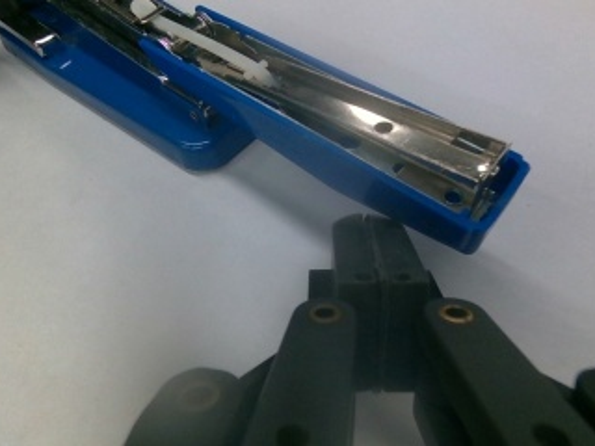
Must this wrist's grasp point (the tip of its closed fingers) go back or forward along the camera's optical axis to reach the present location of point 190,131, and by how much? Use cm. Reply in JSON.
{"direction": "forward", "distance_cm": 2.1}

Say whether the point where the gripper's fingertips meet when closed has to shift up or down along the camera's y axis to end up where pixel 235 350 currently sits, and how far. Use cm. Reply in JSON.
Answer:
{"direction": "down", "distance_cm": 2.6}

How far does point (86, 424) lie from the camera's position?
0.327 feet

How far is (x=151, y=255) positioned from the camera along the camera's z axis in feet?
0.402

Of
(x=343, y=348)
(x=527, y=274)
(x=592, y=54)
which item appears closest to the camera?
(x=343, y=348)

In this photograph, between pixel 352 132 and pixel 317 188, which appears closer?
pixel 352 132

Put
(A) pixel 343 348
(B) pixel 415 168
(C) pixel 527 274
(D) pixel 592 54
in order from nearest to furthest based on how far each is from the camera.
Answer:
(A) pixel 343 348 → (B) pixel 415 168 → (C) pixel 527 274 → (D) pixel 592 54

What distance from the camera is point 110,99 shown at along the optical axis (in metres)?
0.147

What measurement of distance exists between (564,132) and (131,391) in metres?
0.156

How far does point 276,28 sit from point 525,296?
147mm

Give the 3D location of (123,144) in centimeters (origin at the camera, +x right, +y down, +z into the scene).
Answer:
(-6.1, -2.8, 14.7)

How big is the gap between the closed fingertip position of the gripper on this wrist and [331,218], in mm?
16

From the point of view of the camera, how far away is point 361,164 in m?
0.091

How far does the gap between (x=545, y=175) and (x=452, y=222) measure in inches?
2.61

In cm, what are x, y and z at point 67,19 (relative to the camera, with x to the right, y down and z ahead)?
(-8.5, -7.6, 15.6)

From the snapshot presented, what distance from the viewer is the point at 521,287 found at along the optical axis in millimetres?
106

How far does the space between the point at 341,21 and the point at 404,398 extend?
6.17 inches

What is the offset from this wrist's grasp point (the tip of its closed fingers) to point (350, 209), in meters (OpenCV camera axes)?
(-0.001, -0.011, 0.013)

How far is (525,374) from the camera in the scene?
0.052 metres

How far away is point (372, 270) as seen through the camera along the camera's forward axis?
0.076 m

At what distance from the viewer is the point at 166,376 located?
0.104 m

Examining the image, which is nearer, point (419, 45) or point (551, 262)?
point (551, 262)

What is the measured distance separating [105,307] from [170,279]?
0.73 inches

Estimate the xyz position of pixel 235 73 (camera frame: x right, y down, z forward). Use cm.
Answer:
(-1.7, -4.2, 11.4)

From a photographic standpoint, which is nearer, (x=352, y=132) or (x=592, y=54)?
(x=352, y=132)

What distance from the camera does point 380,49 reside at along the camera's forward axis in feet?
0.542

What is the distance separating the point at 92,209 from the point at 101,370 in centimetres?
5.2
